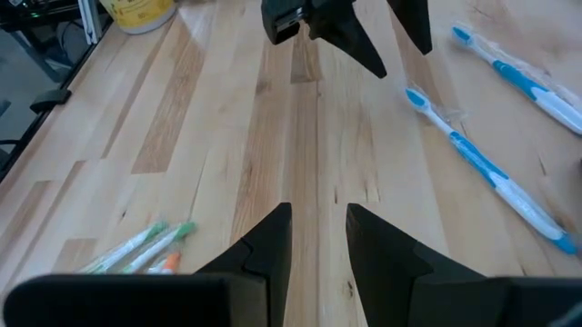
1. To be placed on the toothbrush at pixel [504, 185], does the handle at pixel [512, 75] have to go down or up in the frame? Return JSON.
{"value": "down"}
2. gripper left or right of the toothbrush at pixel [504, 185]? Return JSON.
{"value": "left"}
3. In the camera image, which side of the gripper is the handle at pixel [512, 75] on: left or right? Return JSON.
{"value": "right"}
